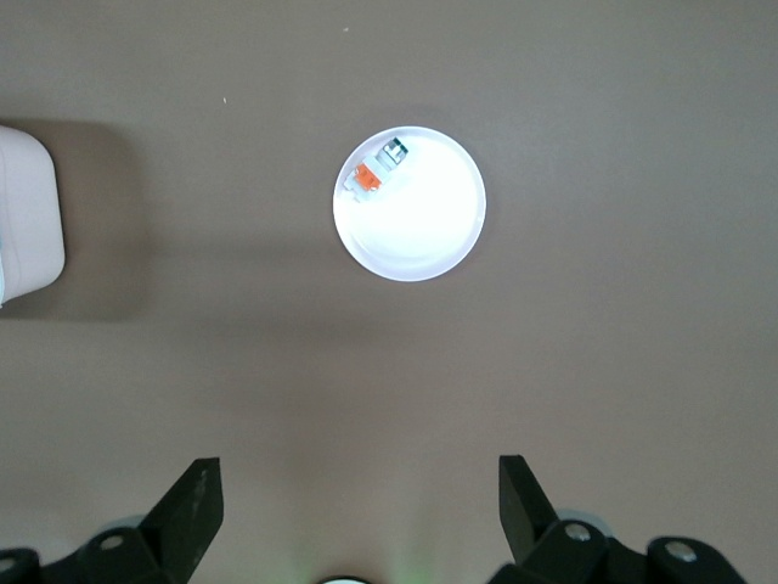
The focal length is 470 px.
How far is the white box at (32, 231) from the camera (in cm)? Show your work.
Real span: about 18.0 cm
Edges: (32, 138), (32, 290)
Span in the image = 290 - 138 = 152 px
Depth = focal length * real span / span in the image = 470 * 18.0 / 152 = 55.7 cm
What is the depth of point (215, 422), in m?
0.66
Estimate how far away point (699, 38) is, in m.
0.53
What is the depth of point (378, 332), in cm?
62.2
